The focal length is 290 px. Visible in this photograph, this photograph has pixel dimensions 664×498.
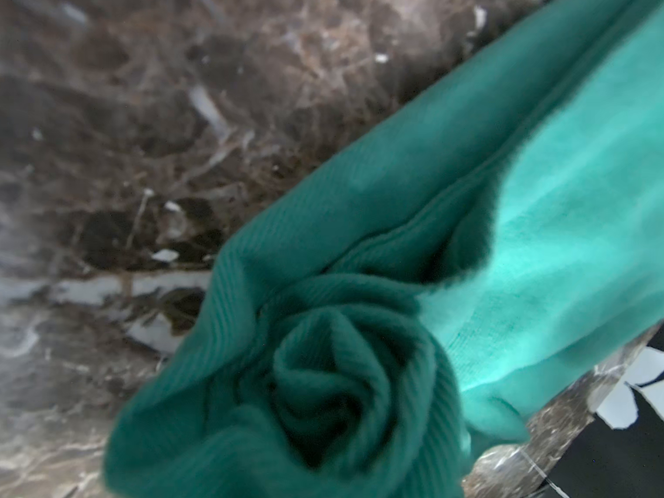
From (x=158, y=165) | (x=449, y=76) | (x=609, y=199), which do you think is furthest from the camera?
(x=609, y=199)

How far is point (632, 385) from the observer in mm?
495

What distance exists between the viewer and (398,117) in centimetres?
7.6

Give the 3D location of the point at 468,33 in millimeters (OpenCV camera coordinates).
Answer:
(39, -58, 85)

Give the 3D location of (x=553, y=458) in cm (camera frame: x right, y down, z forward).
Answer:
(31.8, 28.2, 45.1)

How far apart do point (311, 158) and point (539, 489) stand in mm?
688

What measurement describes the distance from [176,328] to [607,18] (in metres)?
0.144

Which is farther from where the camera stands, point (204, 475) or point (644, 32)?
point (644, 32)

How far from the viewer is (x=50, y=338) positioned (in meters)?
0.063

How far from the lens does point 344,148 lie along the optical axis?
0.245ft

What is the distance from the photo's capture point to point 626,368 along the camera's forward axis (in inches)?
17.21

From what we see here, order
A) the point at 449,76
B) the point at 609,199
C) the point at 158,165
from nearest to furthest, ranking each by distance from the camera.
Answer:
the point at 158,165 → the point at 449,76 → the point at 609,199

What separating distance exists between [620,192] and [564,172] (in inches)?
1.58

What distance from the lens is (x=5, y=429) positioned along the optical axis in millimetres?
66

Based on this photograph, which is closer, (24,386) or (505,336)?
(24,386)

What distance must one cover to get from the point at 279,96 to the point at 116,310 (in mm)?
62

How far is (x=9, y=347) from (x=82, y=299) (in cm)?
1.7

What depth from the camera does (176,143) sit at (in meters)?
0.060

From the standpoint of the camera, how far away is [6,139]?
0.047 meters

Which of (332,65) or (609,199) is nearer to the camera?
(332,65)

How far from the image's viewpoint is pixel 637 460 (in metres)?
0.487

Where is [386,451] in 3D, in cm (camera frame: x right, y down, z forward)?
(1.1, 3.9, 6.2)

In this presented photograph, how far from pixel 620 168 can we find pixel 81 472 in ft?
0.642
